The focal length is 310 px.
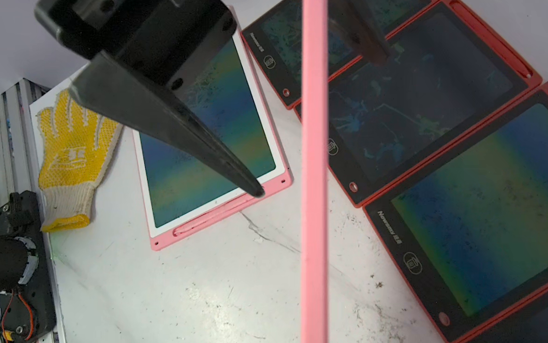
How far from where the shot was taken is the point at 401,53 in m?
0.365

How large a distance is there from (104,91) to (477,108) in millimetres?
330

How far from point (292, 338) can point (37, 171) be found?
1.485ft

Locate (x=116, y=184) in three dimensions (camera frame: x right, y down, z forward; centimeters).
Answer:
(-20.9, 1.9, 45.4)

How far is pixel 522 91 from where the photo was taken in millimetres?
301

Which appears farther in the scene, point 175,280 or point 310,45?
point 175,280

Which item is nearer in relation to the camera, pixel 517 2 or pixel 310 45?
pixel 310 45

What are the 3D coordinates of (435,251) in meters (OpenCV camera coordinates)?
(0.155, 0.071, 0.280)

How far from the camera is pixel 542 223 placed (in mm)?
256

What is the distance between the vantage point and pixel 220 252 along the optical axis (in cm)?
36.5

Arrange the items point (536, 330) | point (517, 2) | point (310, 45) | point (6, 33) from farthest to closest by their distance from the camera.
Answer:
1. point (6, 33)
2. point (517, 2)
3. point (536, 330)
4. point (310, 45)

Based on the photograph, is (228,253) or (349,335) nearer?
(349,335)

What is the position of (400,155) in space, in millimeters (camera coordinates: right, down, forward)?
(136, -15, 324)

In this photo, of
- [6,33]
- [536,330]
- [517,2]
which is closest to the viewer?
[536,330]

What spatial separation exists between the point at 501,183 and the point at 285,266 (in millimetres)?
228

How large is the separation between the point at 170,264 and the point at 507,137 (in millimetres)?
388

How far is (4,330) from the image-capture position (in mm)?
414

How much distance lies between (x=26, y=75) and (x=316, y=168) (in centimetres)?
70.1

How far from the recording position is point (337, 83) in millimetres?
383

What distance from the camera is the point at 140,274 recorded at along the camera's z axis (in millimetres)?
392

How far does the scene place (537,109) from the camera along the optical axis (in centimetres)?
29.1

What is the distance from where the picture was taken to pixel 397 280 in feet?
0.941

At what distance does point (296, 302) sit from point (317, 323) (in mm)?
270
